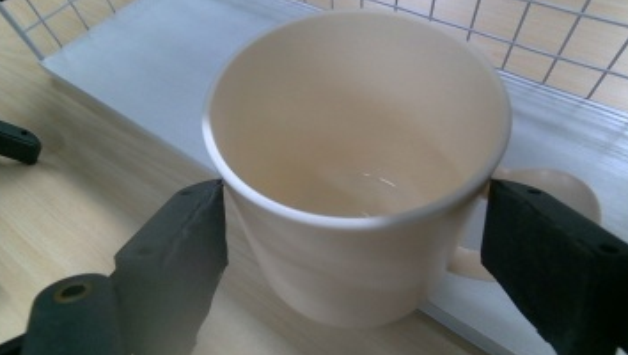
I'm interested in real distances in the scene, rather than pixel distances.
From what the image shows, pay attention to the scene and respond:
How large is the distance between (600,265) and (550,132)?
16.6 cm

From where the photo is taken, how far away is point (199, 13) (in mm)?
302

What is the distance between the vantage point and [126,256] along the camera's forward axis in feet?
0.221

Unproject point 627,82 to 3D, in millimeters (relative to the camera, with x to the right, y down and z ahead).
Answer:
(193, -59, 233)

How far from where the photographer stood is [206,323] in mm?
179

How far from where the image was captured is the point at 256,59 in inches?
4.66

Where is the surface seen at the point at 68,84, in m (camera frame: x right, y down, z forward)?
(-0.173, -0.066, 0.273)

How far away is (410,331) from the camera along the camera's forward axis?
0.169 m

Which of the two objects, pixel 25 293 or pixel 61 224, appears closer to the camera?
pixel 25 293

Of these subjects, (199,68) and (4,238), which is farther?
(199,68)

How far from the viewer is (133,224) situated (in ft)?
0.703

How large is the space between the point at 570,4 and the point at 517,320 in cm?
26.3

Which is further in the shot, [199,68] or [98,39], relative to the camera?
[98,39]

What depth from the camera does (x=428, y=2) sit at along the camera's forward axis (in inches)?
11.87

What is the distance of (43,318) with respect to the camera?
5.7 cm

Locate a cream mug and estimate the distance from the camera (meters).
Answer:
(357, 173), 0.183 meters

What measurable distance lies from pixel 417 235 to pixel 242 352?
124mm

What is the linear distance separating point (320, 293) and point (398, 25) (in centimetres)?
8.5
